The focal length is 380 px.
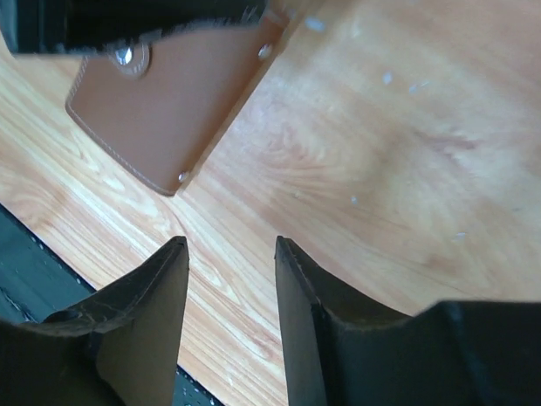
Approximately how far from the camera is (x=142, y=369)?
2.94 inches

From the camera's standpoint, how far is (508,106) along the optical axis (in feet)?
0.492

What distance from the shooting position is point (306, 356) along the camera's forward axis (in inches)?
3.34

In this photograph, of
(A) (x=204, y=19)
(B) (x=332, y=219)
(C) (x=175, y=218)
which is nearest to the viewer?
(A) (x=204, y=19)

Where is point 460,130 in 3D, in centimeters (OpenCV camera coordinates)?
(7.5, -2.9, 15.7)

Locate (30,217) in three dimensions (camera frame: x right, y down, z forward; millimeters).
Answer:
(-170, 10, 248)

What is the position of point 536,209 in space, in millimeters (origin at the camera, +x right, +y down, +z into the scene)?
(103, 2, 158)

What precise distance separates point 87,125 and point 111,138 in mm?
16

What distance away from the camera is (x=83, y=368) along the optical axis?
1.92 inches

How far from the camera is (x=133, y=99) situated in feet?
0.577

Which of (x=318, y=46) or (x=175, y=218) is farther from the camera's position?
(x=175, y=218)

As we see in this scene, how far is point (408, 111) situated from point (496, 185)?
46 millimetres

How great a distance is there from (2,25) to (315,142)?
12.7 centimetres

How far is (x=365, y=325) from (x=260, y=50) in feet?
0.420

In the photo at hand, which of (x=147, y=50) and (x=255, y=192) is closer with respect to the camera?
(x=147, y=50)

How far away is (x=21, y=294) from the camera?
26.9 cm

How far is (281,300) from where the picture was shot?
12.6 cm

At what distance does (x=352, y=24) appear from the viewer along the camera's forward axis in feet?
0.513

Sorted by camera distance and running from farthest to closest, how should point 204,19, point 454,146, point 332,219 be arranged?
point 332,219 > point 454,146 > point 204,19

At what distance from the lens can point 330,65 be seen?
16.3 centimetres

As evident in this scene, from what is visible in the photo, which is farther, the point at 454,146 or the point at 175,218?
the point at 175,218

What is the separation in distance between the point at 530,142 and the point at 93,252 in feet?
0.785

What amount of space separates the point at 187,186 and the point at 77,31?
0.121m
